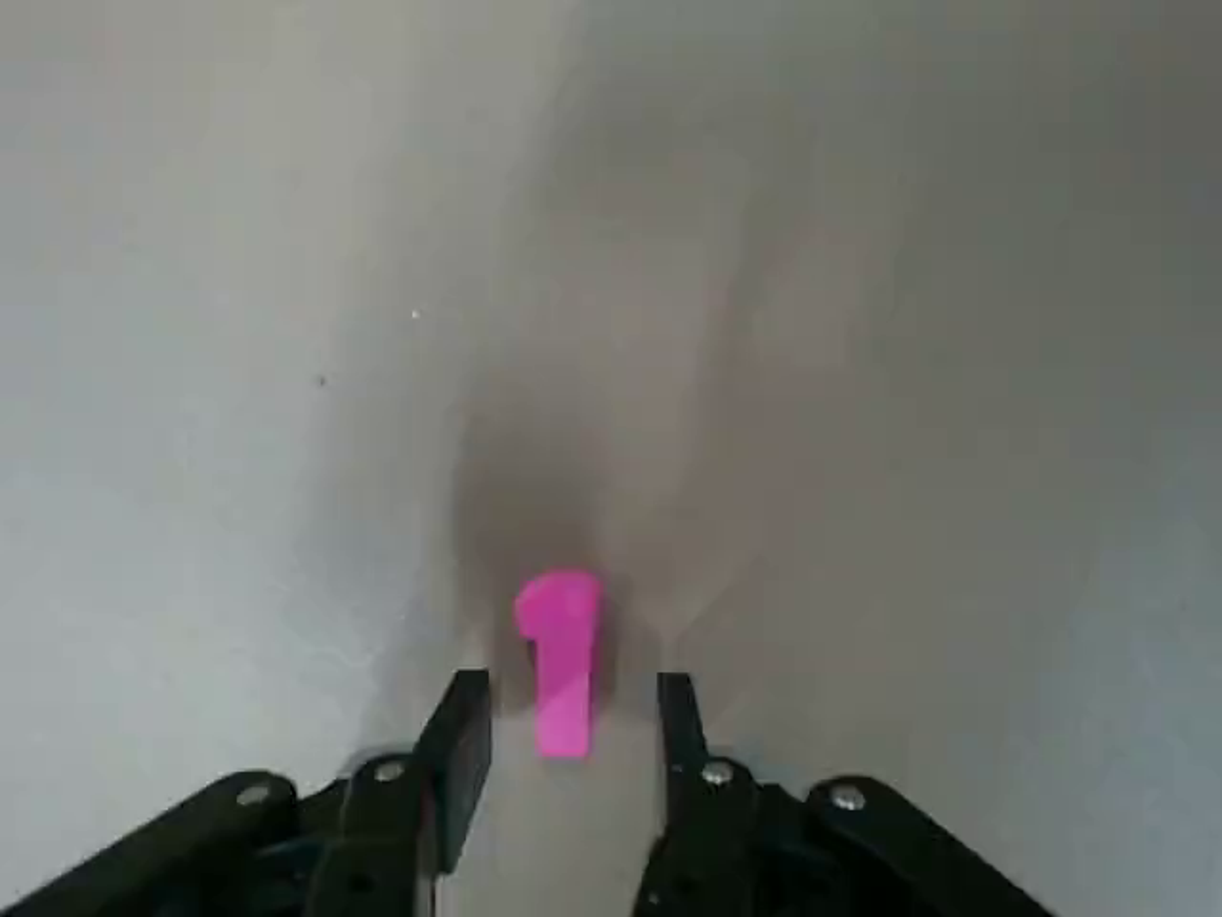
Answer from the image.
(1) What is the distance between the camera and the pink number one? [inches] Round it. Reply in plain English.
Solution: The camera is 6 in from the pink number one.
